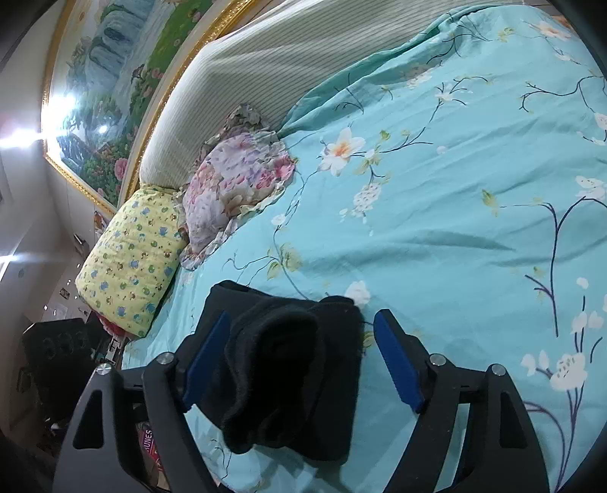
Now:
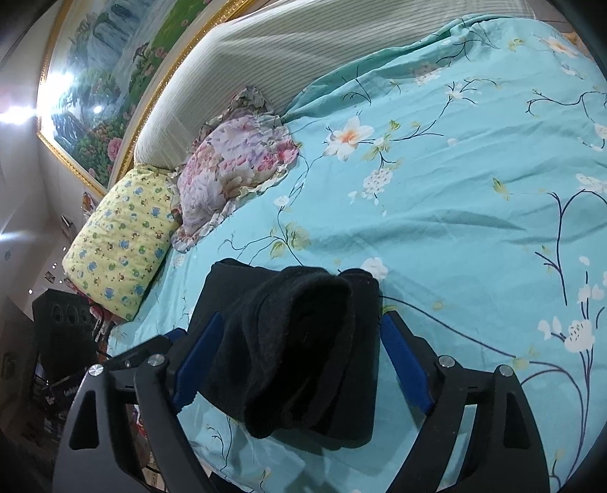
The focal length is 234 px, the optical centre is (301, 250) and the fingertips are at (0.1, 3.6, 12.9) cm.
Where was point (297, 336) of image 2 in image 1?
[271, 364]
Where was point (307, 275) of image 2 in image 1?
[278, 309]
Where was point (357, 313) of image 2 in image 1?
[332, 342]
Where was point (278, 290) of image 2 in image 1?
[251, 323]
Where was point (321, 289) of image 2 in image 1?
[288, 324]
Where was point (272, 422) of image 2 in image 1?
[249, 441]
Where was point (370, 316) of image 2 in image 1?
[348, 343]
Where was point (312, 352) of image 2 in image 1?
[287, 378]
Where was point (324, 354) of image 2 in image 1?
[297, 381]
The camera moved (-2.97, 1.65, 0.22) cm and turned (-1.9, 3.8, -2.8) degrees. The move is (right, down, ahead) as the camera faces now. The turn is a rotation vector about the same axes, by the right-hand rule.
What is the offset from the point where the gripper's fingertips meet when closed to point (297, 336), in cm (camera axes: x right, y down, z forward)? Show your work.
Match in image 1: (271, 364)
Lens distortion: too large to triangulate
Depth ≈ 13.4 cm
Right of the camera ≈ -0.2 cm
Down from the camera ≈ 5.2 cm
From the fingertips = (right, down, depth) − fingertips = (-0.2, 5.2, 13.4) − (0.1, 3.6, 12.9) = (-0.3, 1.6, 0.5) cm
Is that point where the fingertips would close? maybe
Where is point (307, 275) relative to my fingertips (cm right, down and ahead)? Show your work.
Match in image 1: (278, 309)
Lens distortion: small
Corrected for the turn = (278, 309) rotated by (1.9, -3.8, 2.8) degrees = (260, 300)
Disparity in x = 260 − 307 = -47 px
Pixels from centre = 260 − 301 = -41 px
Depth = (focal length × move right − pixels from centre × move ahead) ÷ disparity = (234 × (-2.97) − (-41) × 0.22) ÷ (-47) = (-694.98 − (-9.02)) ÷ (-47) = -685.96 ÷ (-47) = 14.6 cm
Right of the camera = (x − centre x) × depth ÷ focal length = (307 − 301) × 14.6 ÷ 234 = 0.4 cm
Down from the camera = (y − centre y) × depth ÷ focal length = (275 − 250) × 14.6 ÷ 234 = 1.6 cm
From the fingertips = (right, down, depth) − fingertips = (0.4, 1.6, 14.6) − (0.1, 3.6, 12.9) = (0.3, -2.0, 1.7) cm
Is that point where the fingertips would close? no
